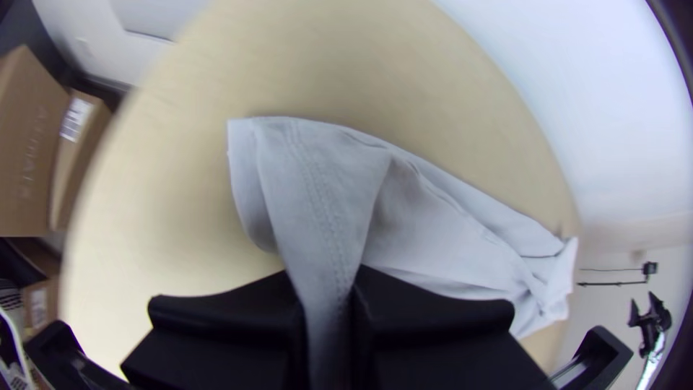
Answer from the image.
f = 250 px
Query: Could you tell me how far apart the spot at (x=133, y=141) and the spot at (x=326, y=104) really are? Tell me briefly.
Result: roughly 0.117 m
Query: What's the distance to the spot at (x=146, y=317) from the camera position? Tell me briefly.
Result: Depth: 0.092 m.
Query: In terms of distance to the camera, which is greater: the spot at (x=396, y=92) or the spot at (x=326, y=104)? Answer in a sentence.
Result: The spot at (x=396, y=92) is further away.
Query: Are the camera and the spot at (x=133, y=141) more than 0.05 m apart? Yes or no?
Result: Yes
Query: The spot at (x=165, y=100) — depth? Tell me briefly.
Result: Roughly 0.108 m.
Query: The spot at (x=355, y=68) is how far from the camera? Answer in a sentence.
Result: I'd estimate 0.162 m.
